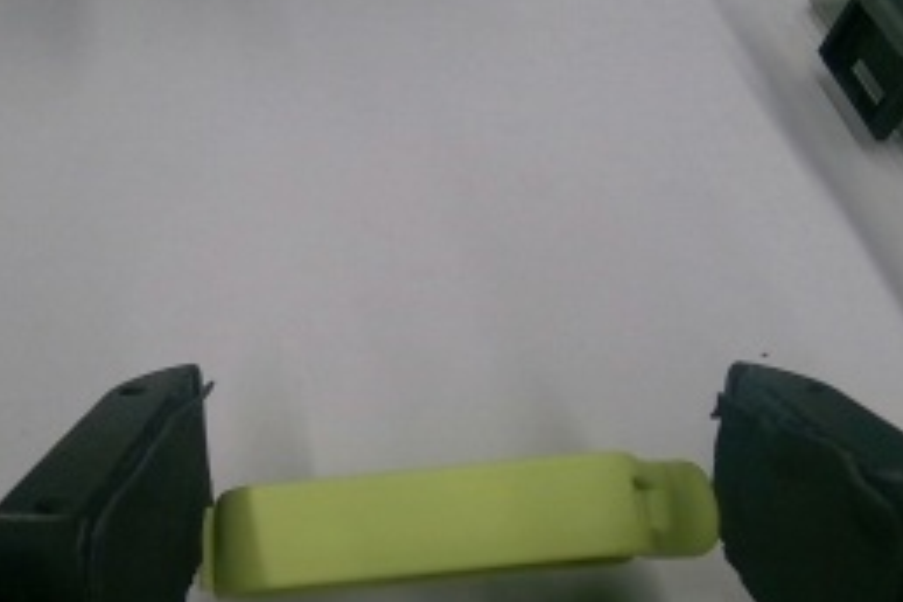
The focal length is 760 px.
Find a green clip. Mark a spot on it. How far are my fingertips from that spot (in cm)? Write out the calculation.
Where the fingertips would meet: at (457, 408), depth ≈ 11.2 cm
Green clip: at (582, 509), depth ≈ 8.2 cm
Ahead = object depth - fingertip depth = 8.2 - 11.2 = -3.0 cm
Right of the fingertips ≈ 1.1 cm
Down from the fingertips ≈ 0.9 cm
Total distance = √(ahead² + right² + down²) = √((-3.0)² + 1.1² + 0.9²) = 3.3 cm
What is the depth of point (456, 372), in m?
0.131
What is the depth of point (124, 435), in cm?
7.5
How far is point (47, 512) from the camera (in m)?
0.062
